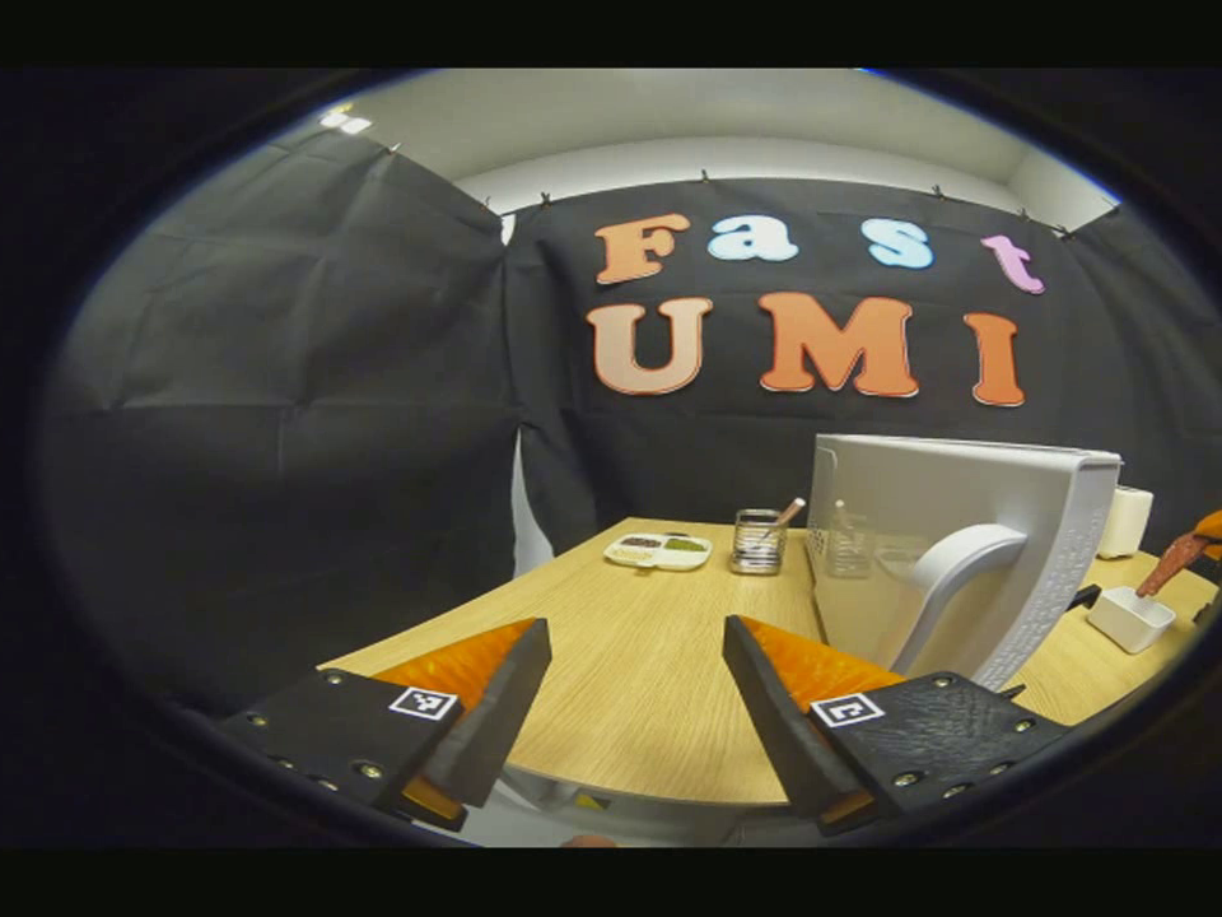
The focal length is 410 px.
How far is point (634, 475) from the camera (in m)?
1.068
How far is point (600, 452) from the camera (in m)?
1.105
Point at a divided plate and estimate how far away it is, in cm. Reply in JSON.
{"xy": [657, 550], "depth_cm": 68.8}
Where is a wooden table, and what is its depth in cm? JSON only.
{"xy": [634, 726], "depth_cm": 25.6}
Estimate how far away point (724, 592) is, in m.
0.534
